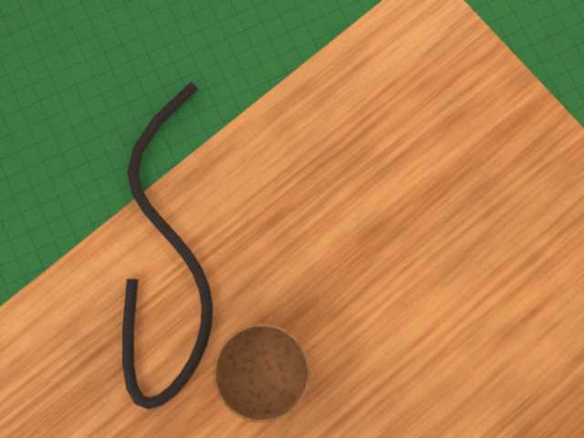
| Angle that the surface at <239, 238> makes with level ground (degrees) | 0° |
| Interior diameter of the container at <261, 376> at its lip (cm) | 5.1 cm |
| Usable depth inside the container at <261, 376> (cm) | 2.2 cm |
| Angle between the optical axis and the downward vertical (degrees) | 9° |
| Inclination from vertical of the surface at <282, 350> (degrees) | 90° |
